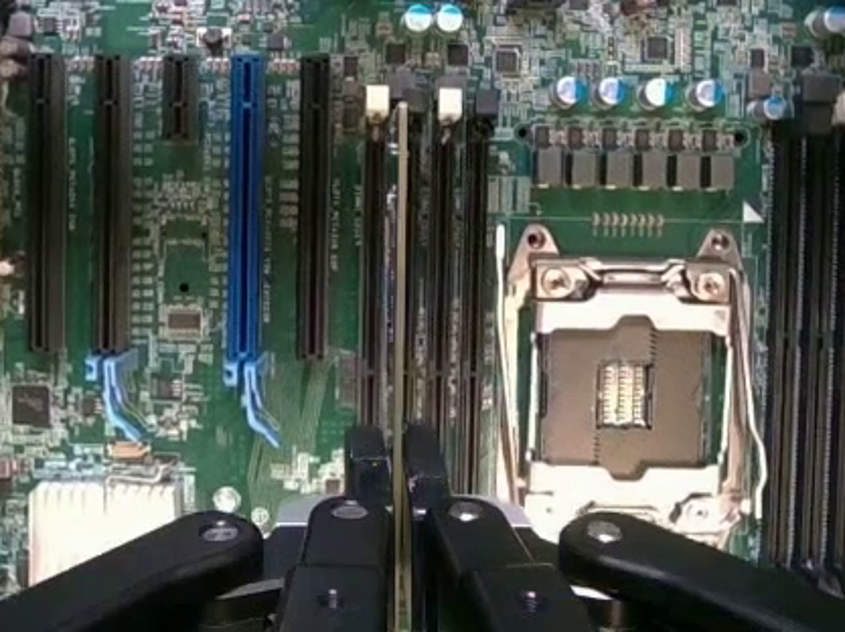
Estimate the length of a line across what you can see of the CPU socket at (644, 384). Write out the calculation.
Physical size ≈ 7.4 cm
Edges: (509, 384), (750, 384)
Apparent size = 750 - 509 = 241 px
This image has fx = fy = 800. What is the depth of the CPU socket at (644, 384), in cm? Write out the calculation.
Depth = focal length × physical size / apparent size = 800 × 7.4 / 241 = 24.6 cm
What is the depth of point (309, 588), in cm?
8.8
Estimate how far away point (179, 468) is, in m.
0.247
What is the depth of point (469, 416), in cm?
24.1
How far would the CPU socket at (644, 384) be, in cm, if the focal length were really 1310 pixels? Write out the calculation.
Depth = focal length × physical size / apparent size = 1310 × 7.4 / 241 = 40.2 cm
